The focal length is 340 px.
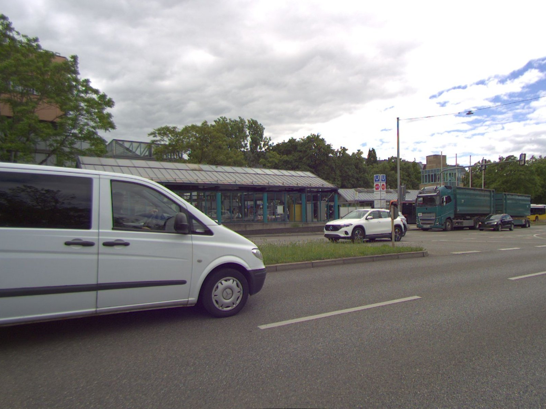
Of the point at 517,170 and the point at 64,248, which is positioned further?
the point at 517,170

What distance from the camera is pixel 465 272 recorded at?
7.39 metres

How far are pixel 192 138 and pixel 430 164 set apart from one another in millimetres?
46949

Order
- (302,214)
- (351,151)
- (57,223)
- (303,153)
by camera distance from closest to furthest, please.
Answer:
(57,223) < (302,214) < (303,153) < (351,151)

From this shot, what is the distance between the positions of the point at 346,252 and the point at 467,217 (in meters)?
26.5

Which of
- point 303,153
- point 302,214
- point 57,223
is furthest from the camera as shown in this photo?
point 303,153

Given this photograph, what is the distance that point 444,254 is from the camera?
996 centimetres

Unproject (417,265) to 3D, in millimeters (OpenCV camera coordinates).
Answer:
(3584, 1458, 8120)

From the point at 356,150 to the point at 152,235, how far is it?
74.1m

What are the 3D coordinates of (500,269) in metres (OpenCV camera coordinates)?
(5.46, 1.50, 7.71)

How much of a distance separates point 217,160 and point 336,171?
34693 mm

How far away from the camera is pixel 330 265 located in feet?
26.4

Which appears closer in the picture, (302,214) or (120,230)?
(120,230)

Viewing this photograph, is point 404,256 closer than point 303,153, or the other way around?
point 404,256

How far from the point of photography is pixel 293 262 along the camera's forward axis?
793 cm

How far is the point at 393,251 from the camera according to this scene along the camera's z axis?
9620mm

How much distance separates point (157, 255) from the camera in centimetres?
414

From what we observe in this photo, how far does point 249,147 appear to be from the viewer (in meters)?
72.7

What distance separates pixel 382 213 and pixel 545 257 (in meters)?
7.06

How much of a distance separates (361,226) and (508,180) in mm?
69126

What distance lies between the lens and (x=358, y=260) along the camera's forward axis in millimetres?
8798

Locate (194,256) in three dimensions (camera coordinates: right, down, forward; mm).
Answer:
(-1000, 642, 4383)

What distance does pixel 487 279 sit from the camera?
262 inches
